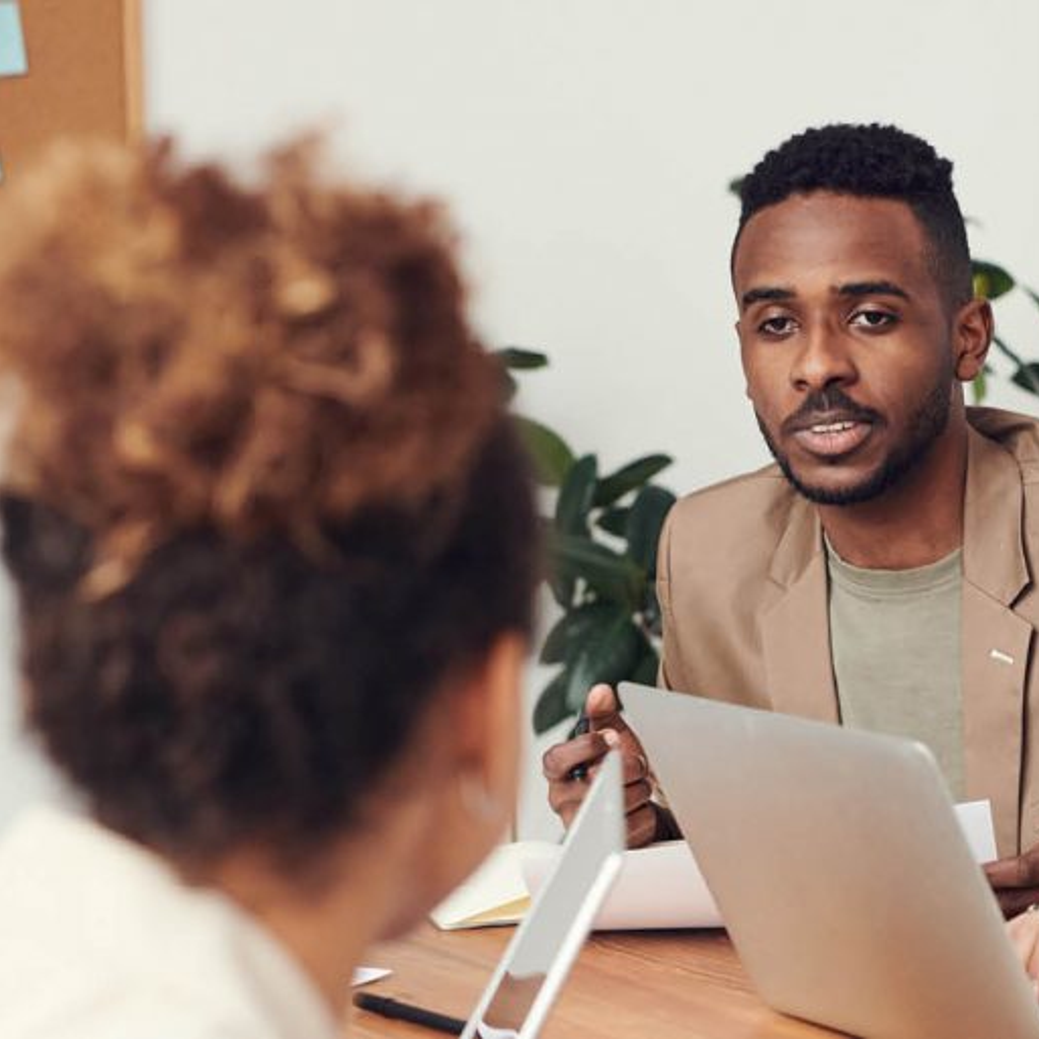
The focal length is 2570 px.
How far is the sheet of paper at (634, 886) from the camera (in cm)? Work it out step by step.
Endpoints: (529, 889), (708, 885)
Real size ≈ 13.2 cm
Size in pixels = √((708 - 529)² + (889 - 885)²) = 179 px
Distance from the camera = focal length · real size / size in pixels = 2570 · 13.2 / 179 = 189.5 cm
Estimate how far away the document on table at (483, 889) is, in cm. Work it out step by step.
Endpoints: (524, 844), (440, 929)
Real size ≈ 9.3 cm
Size in pixels = √((524 - 440)² + (929 - 844)²) = 120 px
Distance from the camera = focal length · real size / size in pixels = 2570 · 9.3 / 120 = 199.2 cm
